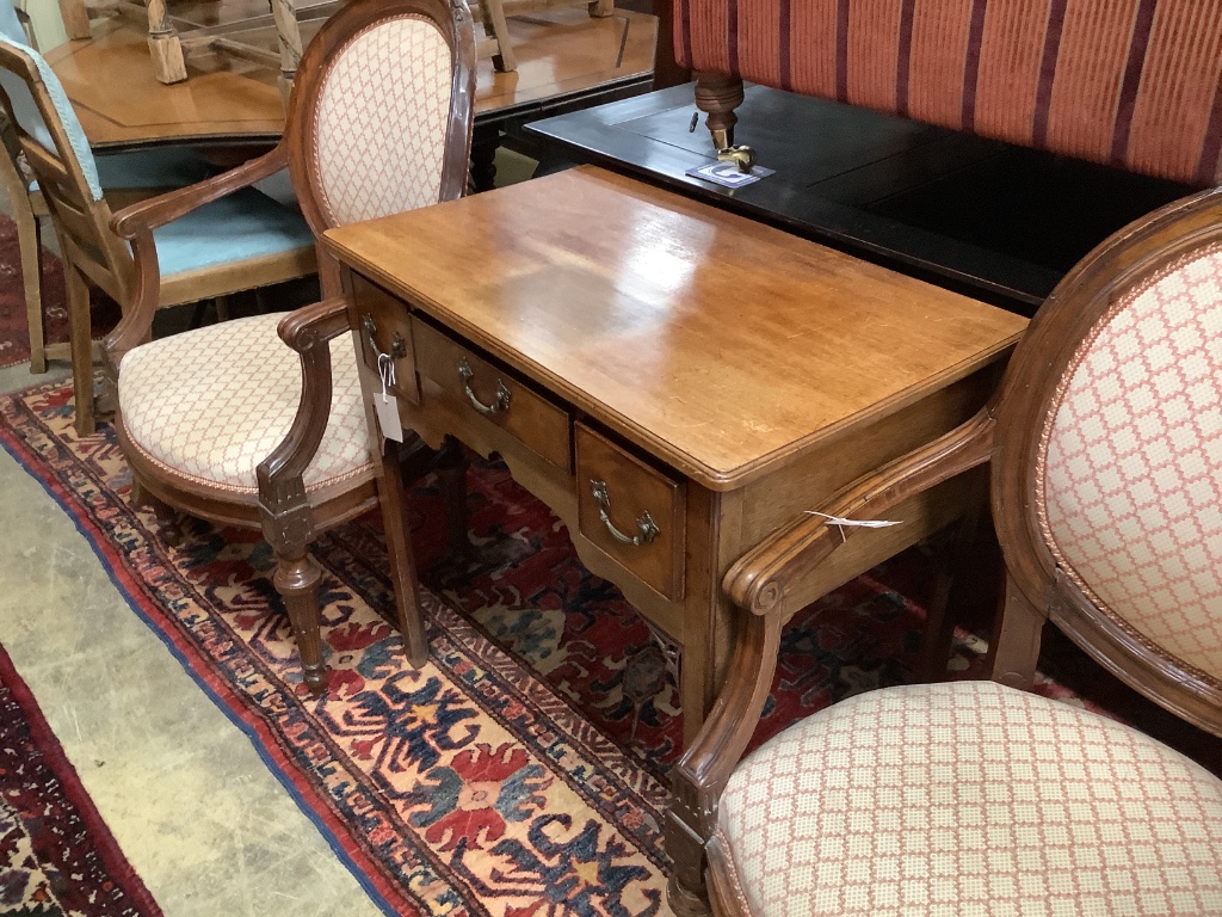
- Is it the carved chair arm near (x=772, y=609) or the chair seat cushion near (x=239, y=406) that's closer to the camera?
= carved chair arm
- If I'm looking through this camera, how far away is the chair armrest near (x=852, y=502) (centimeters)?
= 167.2
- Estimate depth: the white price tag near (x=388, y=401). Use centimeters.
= 210.5
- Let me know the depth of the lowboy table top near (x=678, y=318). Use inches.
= 70.8
